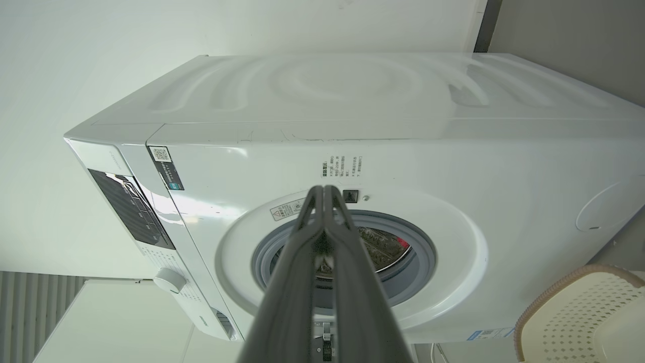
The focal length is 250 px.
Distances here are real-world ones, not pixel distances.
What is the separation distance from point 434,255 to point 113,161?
51.4 centimetres

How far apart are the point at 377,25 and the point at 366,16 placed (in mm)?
43

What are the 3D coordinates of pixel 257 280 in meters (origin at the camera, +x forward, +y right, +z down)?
(0.493, -0.125, 0.203)

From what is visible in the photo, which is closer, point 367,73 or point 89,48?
point 367,73

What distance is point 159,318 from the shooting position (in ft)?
4.079

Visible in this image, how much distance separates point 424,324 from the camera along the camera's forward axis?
1.893 feet

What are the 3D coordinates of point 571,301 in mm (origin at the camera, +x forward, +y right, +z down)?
(391, 419, 205)

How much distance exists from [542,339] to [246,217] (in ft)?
1.971

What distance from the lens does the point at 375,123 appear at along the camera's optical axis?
1.036 feet

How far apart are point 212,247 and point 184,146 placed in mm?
190

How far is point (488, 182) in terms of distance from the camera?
316 millimetres

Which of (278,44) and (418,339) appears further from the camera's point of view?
(278,44)

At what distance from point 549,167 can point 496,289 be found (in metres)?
0.299

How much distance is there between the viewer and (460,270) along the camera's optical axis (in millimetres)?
471

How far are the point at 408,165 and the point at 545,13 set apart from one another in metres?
0.616

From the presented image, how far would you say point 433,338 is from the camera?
2.057ft

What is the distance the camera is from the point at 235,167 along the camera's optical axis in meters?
0.303

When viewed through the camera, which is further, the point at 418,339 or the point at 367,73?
the point at 418,339

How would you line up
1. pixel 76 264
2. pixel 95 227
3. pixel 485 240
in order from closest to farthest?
1. pixel 485 240
2. pixel 95 227
3. pixel 76 264

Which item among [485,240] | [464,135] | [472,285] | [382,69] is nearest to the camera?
[464,135]

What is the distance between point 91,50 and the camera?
0.752 meters

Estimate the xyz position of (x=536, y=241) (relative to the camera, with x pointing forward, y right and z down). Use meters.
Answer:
(0.392, 0.351, 0.102)

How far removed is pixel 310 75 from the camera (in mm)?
505
